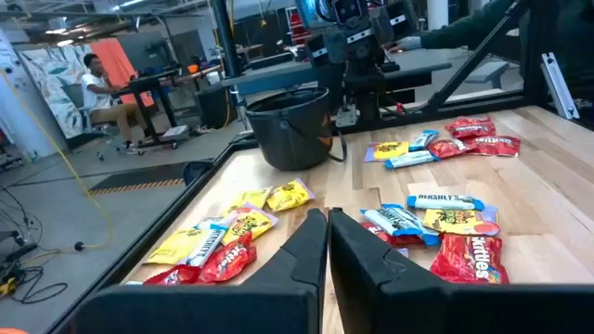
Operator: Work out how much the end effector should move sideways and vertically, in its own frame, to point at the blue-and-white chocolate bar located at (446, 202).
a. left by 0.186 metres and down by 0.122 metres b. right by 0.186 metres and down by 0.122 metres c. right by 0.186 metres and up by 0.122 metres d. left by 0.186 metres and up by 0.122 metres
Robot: b
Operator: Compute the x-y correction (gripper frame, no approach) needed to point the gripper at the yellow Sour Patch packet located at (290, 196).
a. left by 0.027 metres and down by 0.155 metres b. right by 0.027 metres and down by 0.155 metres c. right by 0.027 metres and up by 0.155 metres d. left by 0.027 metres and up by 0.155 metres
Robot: a
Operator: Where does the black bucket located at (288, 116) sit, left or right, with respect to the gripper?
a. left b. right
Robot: a
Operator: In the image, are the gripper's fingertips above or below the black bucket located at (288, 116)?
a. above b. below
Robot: b
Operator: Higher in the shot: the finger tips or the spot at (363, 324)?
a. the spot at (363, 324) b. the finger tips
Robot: b
